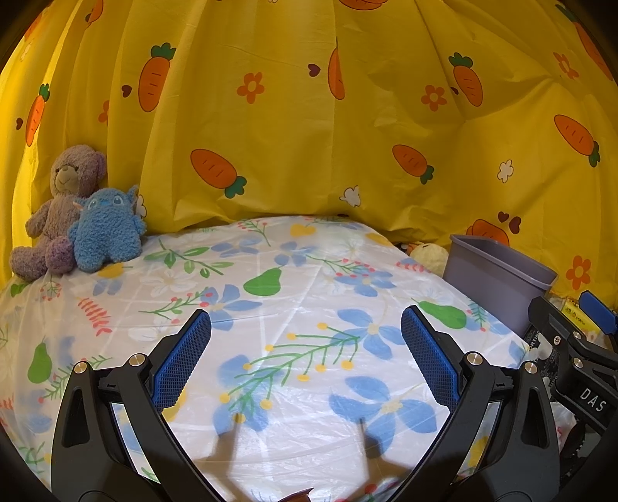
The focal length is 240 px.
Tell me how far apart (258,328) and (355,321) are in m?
0.127

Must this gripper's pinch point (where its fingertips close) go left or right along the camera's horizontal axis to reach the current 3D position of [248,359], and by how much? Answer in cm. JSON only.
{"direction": "left", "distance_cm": 6.2}

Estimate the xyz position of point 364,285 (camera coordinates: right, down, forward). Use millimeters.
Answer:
(97, 66, 380)

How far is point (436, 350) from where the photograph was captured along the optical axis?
2.77 inches

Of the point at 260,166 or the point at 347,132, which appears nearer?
the point at 347,132

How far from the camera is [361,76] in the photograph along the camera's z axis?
1.694 ft

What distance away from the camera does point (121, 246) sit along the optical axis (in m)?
0.376

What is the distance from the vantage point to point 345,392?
7.75 inches

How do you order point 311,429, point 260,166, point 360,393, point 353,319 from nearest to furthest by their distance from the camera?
point 311,429 → point 360,393 → point 353,319 → point 260,166

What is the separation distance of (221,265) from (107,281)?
0.237 meters

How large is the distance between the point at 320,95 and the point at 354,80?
17.3 cm

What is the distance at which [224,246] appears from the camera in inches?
19.09

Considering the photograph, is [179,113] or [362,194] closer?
[179,113]

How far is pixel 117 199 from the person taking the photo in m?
0.409

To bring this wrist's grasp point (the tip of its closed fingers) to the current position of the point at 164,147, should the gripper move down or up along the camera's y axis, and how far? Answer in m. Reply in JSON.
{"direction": "up", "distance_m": 0.238}

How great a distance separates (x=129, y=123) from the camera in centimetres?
38.2

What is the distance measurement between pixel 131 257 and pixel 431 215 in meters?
0.852

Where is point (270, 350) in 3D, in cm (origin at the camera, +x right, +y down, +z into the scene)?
(-4.0, 11.8, 24.6)

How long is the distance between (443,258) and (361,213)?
251mm

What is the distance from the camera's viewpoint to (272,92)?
1.473 ft

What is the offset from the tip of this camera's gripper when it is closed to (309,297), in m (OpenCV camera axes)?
(0.006, 0.041, 0.216)

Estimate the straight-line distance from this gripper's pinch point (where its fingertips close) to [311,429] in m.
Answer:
0.128

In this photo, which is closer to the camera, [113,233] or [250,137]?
[113,233]

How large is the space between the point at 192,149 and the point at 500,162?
83.2cm

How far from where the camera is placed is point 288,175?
543 mm

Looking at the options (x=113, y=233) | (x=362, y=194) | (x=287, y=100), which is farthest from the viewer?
(x=362, y=194)

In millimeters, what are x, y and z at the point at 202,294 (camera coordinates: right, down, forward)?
(-159, 74, 334)
